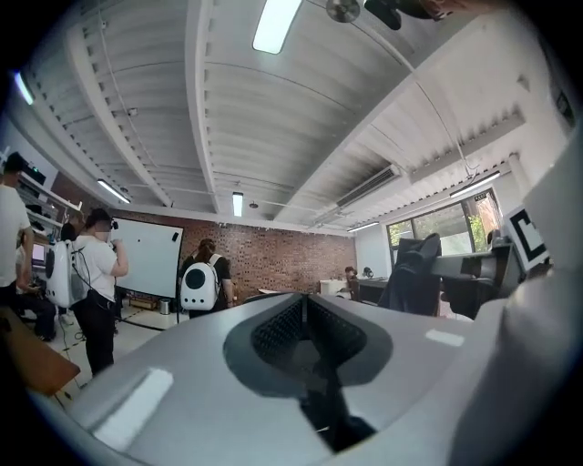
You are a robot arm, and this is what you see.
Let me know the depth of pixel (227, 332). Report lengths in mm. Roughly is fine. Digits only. 54
